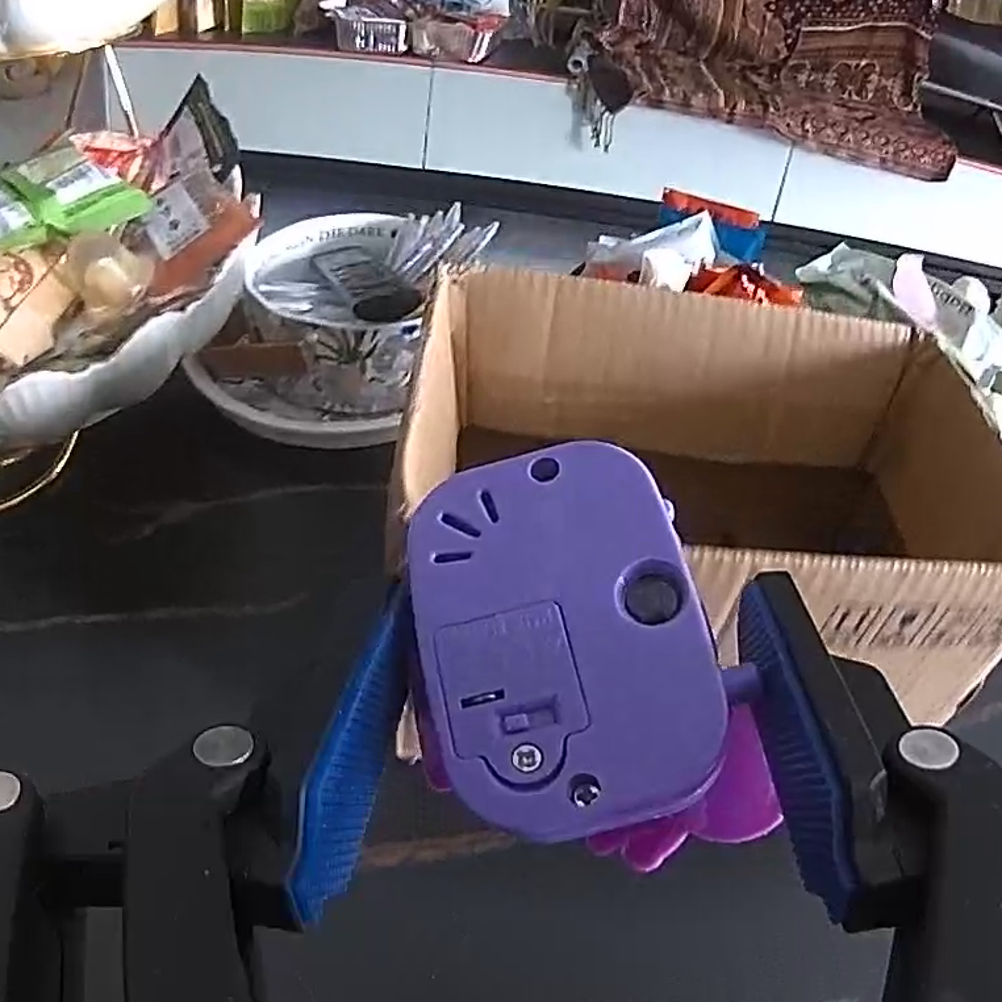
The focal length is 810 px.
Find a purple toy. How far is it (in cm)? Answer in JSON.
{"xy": [571, 694], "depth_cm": 9.8}
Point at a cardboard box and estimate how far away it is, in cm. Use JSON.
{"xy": [834, 451], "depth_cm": 38.3}
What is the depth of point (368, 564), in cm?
39.8
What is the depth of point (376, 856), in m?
0.275
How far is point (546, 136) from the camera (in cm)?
139.1
